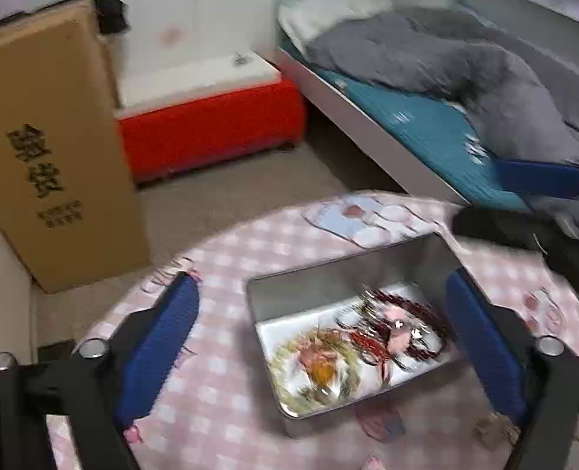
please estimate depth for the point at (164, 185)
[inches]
56.9
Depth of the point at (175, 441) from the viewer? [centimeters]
20.9
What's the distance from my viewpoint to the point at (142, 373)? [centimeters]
8.1
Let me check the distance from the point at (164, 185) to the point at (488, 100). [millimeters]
1254
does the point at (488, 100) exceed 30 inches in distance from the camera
yes
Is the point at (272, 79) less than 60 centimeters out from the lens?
no
